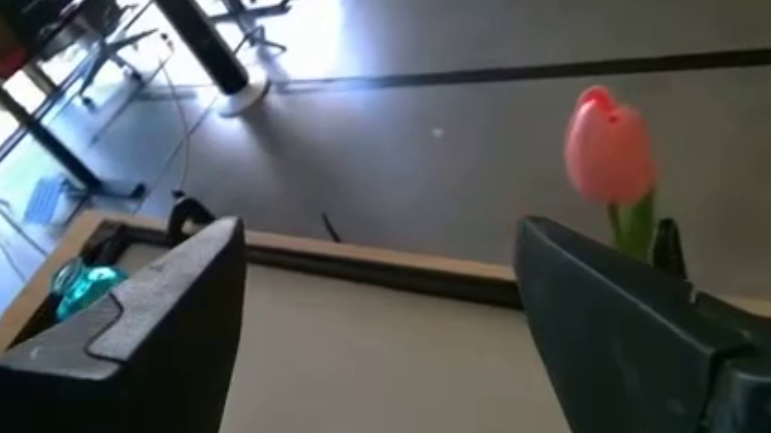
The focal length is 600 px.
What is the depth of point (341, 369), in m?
0.580
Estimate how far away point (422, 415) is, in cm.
51.1
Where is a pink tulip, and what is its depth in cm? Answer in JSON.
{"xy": [607, 139], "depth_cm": 21.4}
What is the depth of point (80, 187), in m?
2.876
